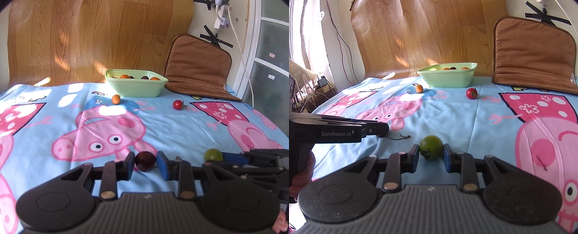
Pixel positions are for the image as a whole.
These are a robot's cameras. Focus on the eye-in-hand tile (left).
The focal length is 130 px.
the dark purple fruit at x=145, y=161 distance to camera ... 5.8 in
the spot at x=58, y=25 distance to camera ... 11.9 in
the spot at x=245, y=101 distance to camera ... 24.9 in
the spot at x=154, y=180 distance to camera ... 6.1 in
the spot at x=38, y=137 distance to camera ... 6.8 in
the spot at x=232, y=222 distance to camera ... 1.4 in
